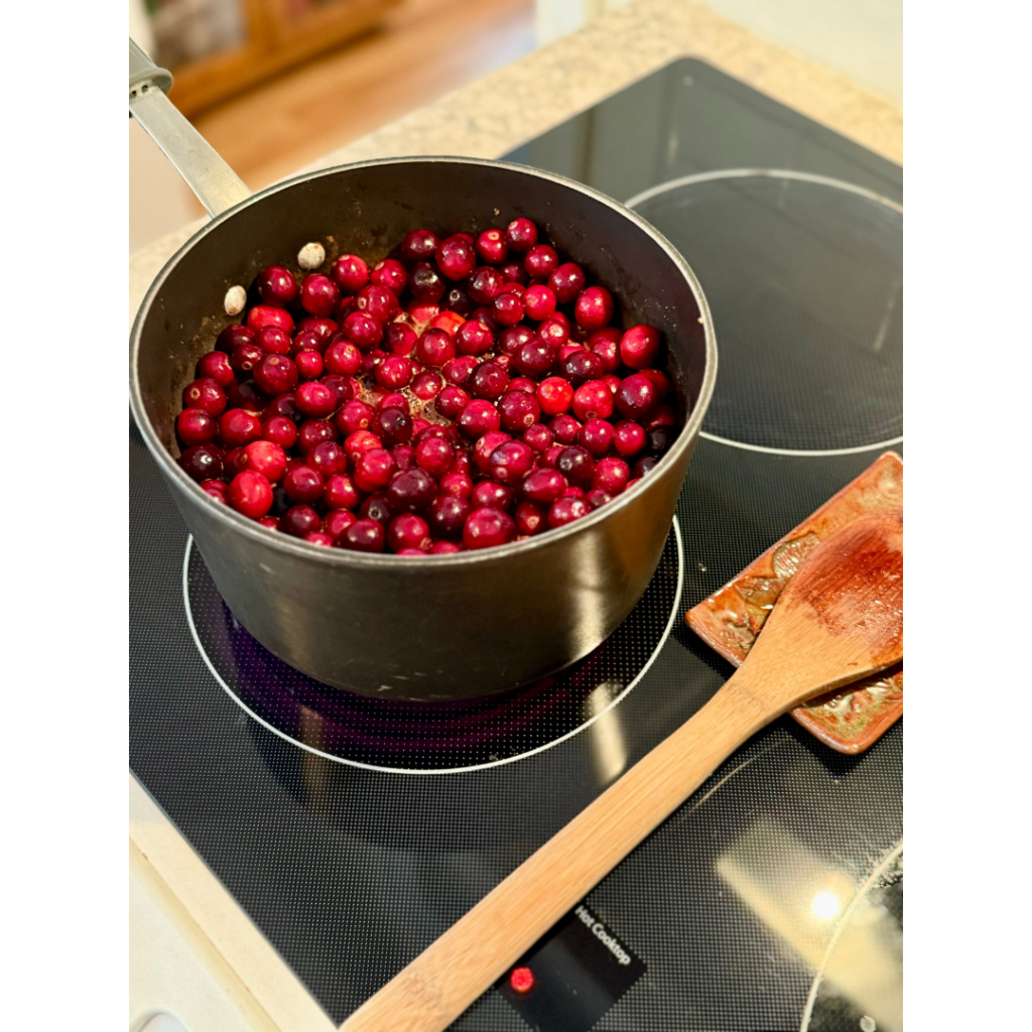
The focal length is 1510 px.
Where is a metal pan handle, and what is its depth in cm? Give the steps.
Position in the image: (180, 136)
Endpoints: (129, 41), (228, 209)
Span in the image = √((228 − 129)² + (209 − 41)²) = 195 px
Real span ≈ 7.8 cm
Depth = focal length × real span / span in the image = 1510 × 7.8 / 195 = 60.4 cm
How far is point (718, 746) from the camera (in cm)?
55.1
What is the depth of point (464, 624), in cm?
49.9
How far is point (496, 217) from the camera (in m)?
0.627
